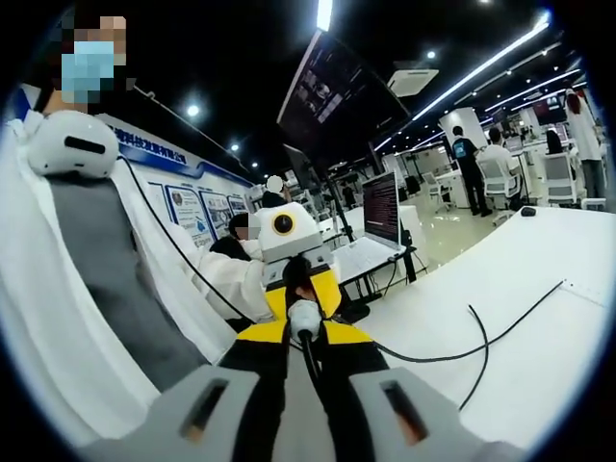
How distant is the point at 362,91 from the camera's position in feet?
1.427

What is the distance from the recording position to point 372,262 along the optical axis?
598mm

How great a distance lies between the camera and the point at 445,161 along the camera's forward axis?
4.555m

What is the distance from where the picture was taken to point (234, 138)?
11.099 feet

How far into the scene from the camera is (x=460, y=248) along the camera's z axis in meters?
1.992

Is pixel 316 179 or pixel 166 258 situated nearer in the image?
pixel 166 258

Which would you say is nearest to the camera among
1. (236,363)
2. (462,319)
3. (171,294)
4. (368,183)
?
(236,363)

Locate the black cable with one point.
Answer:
(430,360)

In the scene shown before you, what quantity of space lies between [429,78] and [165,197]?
4119 millimetres

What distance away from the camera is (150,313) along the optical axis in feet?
0.586

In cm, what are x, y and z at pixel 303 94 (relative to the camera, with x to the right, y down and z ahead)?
(-1.5, -48.1, 59.2)

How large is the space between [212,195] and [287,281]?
10.101 ft

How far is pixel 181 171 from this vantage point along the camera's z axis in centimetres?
223.1

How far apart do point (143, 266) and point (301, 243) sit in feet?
0.735

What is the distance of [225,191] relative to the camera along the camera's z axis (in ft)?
11.190

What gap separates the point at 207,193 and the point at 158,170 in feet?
3.187

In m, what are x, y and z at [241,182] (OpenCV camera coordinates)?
(-1.514, -1.129, 4.330)

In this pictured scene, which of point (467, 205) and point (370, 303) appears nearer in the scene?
point (370, 303)
